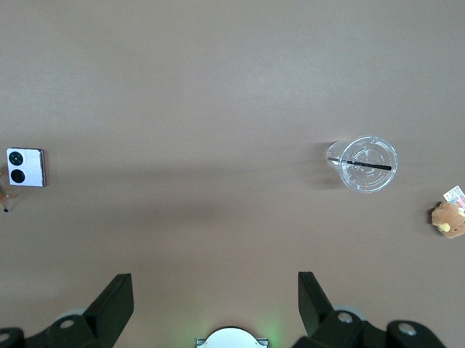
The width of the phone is 8 cm.
